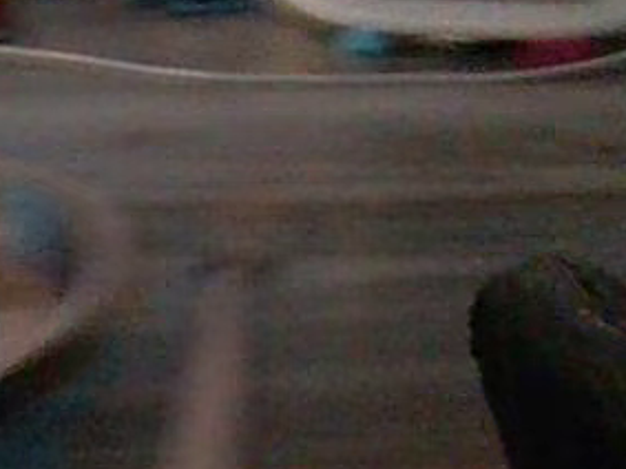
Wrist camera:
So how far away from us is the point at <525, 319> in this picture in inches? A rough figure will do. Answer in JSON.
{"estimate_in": 4}
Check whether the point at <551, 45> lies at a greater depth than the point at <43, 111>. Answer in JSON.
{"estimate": true}
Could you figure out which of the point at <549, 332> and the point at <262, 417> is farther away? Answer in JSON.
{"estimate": "point at <262, 417>"}
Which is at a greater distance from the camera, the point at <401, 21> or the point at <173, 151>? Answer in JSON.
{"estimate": "point at <401, 21>"}
